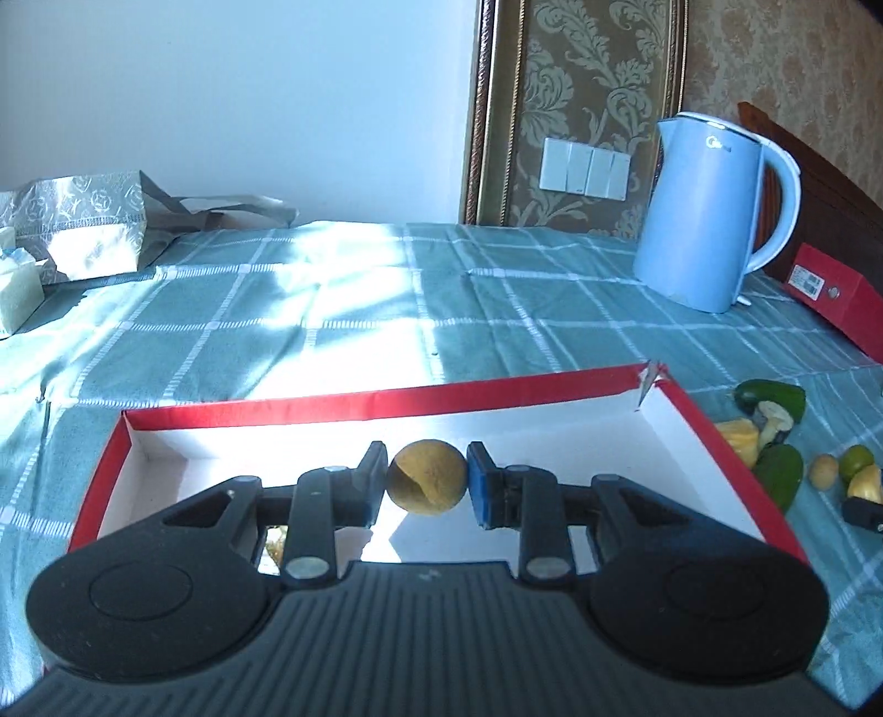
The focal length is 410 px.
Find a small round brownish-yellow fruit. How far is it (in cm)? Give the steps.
Location: (427, 474)
Opposite edges: (425, 514), (428, 439)
Span in the image = √((428 − 425)² + (514 − 439)²) = 75 px
Real span ≈ 2.6 cm
Depth = focal length × real span ÷ span in the image = 410 × 2.6 ÷ 75 = 14.2 cm
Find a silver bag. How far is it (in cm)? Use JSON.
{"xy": [102, 225], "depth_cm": 35.3}
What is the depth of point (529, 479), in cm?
9.5
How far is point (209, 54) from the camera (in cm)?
48.5
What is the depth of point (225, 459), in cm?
19.3
